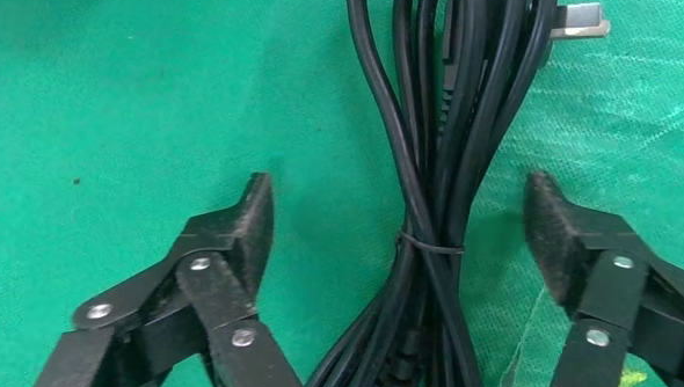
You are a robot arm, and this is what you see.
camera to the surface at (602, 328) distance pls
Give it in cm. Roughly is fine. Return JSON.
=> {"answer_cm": 9}
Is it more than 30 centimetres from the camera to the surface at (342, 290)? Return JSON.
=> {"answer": false}
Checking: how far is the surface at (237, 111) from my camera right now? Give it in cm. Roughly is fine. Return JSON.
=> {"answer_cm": 18}
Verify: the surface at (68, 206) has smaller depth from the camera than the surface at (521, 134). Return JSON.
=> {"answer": false}
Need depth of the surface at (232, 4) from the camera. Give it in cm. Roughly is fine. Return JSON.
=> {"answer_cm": 18}
